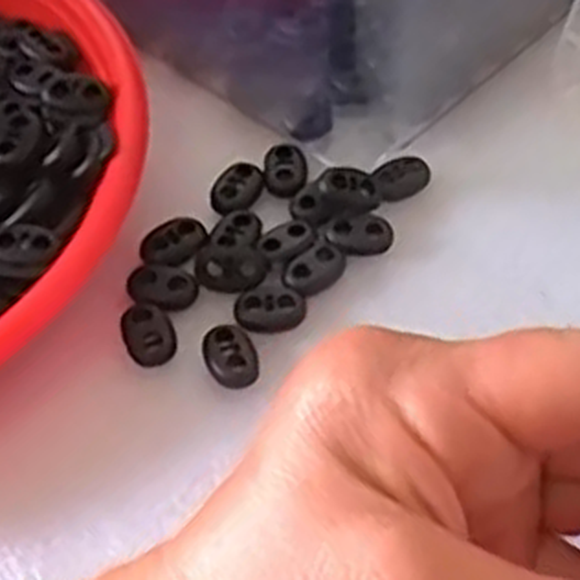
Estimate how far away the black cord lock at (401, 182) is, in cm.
36.5
